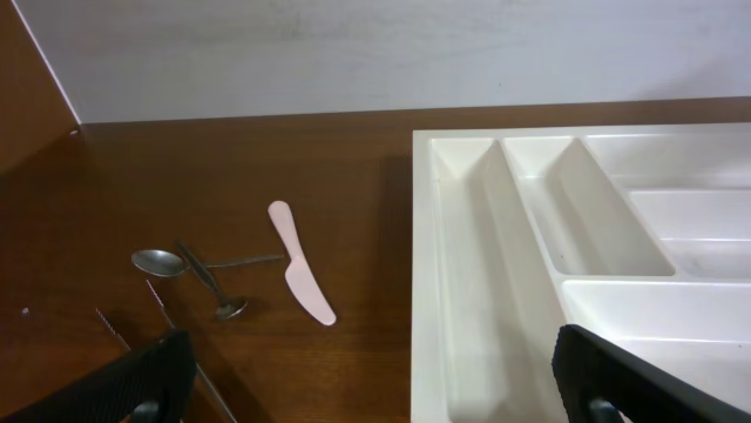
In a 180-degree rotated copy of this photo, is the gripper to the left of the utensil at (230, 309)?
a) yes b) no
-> a) yes
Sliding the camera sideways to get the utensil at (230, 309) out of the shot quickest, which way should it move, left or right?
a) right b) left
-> a) right
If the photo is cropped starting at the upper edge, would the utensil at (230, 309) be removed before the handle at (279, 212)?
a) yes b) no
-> b) no
